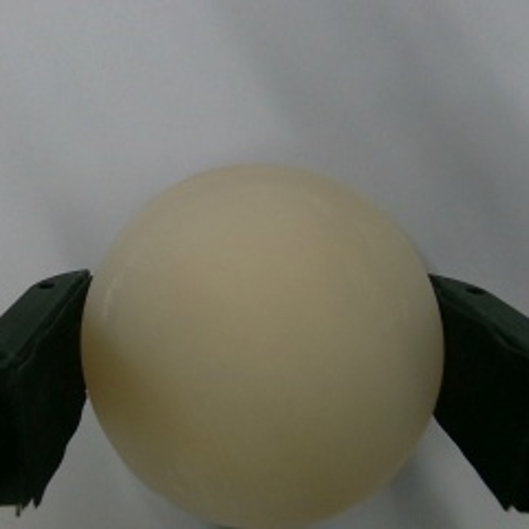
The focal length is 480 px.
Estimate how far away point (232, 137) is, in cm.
11.2
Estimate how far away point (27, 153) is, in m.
0.114
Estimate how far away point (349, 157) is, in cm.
11.2
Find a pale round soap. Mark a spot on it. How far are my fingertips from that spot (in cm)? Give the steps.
Where the fingertips would meet: at (241, 301), depth: about 11.2 cm
Pale round soap: at (261, 325), depth: about 7.5 cm
Ahead = object depth - fingertip depth = 7.5 - 11.2 = -3.7 cm
Right of the fingertips: about 0.0 cm
Down from the fingertips: about 0.1 cm
Total distance = sqrt(ahead^2 + right^2 + down^2) = sqrt((-3.7)^2 + 0.0^2 + 0.1^2) = 3.7 cm
